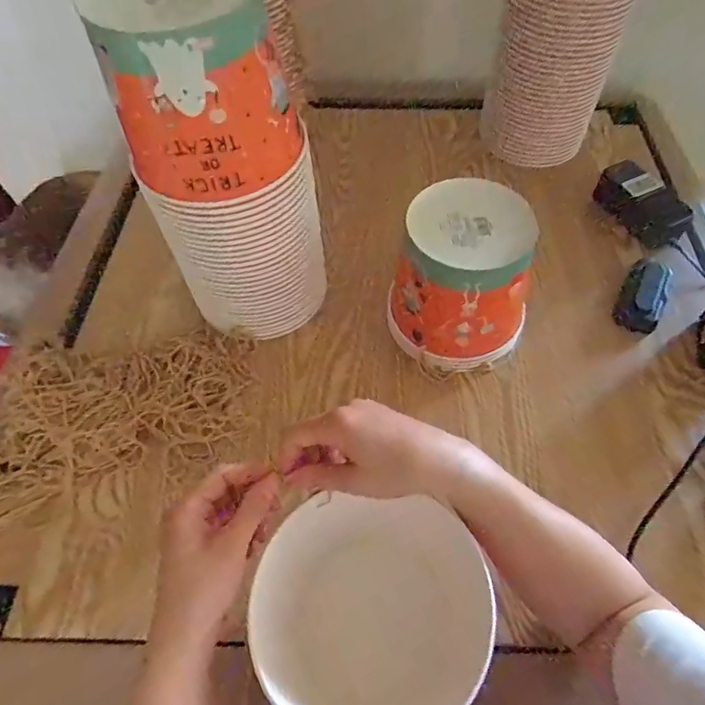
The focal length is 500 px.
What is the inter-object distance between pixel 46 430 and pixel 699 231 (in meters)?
0.859

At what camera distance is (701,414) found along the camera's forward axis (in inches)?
20.84

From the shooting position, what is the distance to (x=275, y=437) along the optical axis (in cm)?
53.9

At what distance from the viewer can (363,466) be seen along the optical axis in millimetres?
338

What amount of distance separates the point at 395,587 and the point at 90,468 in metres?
0.324

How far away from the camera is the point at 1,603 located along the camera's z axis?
1.553ft

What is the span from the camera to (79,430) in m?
0.530

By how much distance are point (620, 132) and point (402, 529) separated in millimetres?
708

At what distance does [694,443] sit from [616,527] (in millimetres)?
131

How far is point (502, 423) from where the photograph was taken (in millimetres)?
545

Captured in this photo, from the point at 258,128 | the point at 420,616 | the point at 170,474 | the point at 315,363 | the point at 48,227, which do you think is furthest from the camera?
the point at 48,227

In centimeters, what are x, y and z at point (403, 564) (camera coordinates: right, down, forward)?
(4.7, 19.5, 46.3)

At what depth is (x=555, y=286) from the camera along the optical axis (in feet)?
2.048

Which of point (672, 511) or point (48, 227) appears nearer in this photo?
point (672, 511)

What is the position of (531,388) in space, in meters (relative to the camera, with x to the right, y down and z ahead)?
(0.204, 0.040, 0.561)

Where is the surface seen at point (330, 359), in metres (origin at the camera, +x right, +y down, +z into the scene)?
(-0.026, 0.008, 0.598)

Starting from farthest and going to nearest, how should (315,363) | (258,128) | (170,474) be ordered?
(315,363)
(170,474)
(258,128)

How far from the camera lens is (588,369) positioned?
569mm

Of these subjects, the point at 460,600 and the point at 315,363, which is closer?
the point at 460,600

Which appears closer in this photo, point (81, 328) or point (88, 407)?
point (88, 407)

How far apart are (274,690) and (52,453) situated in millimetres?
341

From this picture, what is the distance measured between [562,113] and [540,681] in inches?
29.27

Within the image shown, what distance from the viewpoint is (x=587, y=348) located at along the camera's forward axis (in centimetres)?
58.0
